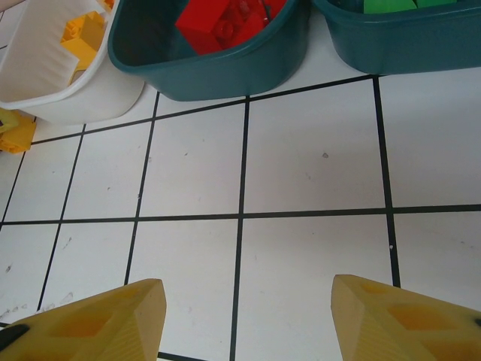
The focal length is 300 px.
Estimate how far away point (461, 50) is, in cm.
16.7
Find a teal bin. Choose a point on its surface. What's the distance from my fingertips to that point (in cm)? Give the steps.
Where the fingertips would meet: pixel (246, 293), depth ≈ 9.3 cm
Teal bin: pixel (147, 48), depth ≈ 27.7 cm
Ahead = object depth − fingertip depth = 27.7 − 9.3 = 18.4 cm
Right of the fingertips ≈ -8.9 cm
Down from the fingertips ≈ -16.1 cm
Total distance = √(ahead² + right² + down²) = √(18.4² + (-8.9)² + (-16.1)²) = 26.0 cm
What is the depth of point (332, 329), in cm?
17.4
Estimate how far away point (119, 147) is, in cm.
29.8
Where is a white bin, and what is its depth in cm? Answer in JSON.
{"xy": [37, 68], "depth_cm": 34.6}
